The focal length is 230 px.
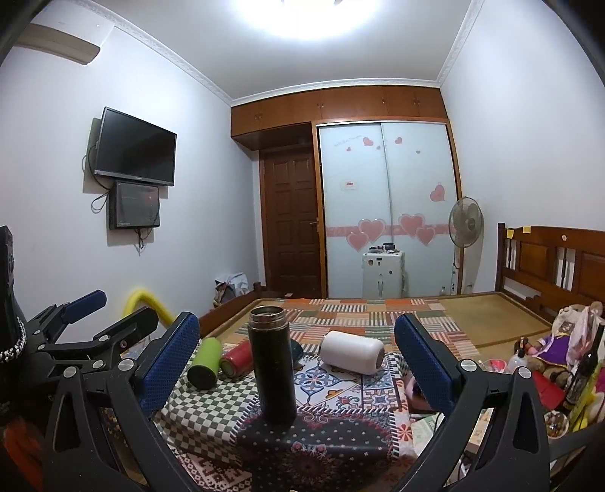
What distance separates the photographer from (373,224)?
89.66 inches

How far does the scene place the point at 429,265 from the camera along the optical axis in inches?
83.91

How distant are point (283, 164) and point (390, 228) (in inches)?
67.59

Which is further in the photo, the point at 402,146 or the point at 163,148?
the point at 402,146

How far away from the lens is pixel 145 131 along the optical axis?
119.6 cm

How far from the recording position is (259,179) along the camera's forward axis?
3.174 metres

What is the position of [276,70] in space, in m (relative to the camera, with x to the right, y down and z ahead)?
(-0.196, -1.857, 1.878)

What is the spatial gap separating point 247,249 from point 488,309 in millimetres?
2705

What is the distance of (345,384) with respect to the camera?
1.399ft

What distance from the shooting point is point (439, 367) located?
7.4 centimetres

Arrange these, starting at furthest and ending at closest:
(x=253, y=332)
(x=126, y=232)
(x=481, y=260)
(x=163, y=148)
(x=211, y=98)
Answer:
(x=211, y=98), (x=481, y=260), (x=163, y=148), (x=126, y=232), (x=253, y=332)

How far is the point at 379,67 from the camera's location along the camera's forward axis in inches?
68.78

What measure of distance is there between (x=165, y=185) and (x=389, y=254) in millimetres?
1877

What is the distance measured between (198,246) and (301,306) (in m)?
1.113

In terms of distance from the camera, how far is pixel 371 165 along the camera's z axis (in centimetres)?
221.7

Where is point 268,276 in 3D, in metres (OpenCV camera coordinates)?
(-0.382, 0.360, 3.301)

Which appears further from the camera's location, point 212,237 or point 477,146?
point 212,237

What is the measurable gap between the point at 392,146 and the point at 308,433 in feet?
8.184

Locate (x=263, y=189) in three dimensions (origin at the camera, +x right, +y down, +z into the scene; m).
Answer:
(-0.451, -0.857, 3.185)

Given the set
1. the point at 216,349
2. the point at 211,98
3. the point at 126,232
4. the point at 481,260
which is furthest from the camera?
the point at 211,98

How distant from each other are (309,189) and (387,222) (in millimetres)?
1196

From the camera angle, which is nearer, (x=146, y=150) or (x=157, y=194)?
(x=146, y=150)

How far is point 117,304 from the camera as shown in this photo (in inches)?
43.60
